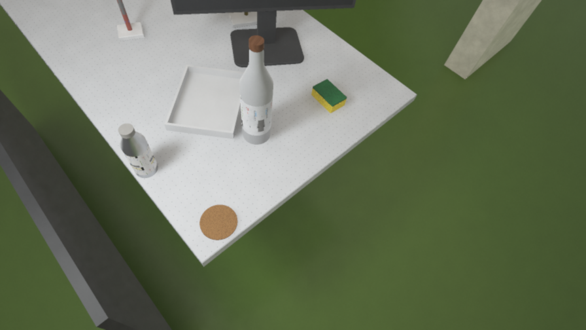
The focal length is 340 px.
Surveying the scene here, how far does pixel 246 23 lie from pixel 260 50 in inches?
21.05

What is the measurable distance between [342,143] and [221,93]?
0.372 metres

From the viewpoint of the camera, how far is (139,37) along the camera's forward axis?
3.530ft

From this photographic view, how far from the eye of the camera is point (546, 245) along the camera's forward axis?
1501mm

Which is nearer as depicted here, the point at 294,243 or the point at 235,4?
the point at 235,4

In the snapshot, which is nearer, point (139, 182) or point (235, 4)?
point (139, 182)

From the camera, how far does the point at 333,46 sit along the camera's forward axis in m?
1.144

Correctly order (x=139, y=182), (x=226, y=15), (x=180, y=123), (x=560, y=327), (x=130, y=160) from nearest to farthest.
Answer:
(x=130, y=160), (x=139, y=182), (x=180, y=123), (x=226, y=15), (x=560, y=327)

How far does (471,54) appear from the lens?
1.899 meters

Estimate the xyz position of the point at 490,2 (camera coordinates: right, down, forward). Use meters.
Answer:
(0.965, -0.792, 1.688)

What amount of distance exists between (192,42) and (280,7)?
30.7 centimetres

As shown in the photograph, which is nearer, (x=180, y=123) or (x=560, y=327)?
(x=180, y=123)

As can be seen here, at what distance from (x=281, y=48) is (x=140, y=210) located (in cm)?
87.3

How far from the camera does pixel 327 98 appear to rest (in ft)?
3.185

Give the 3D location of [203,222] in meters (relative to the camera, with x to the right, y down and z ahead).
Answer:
(-0.203, 0.131, 0.780)

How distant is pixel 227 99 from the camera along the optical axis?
979 mm

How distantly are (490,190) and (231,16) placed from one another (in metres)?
1.376

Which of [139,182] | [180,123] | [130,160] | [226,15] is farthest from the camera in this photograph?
[226,15]

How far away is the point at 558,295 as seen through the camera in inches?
54.66

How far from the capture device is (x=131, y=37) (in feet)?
3.502

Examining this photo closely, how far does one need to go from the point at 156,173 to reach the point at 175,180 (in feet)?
0.166

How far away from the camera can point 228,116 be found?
94.6cm

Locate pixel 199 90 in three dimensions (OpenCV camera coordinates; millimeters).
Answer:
(-267, -212, 986)
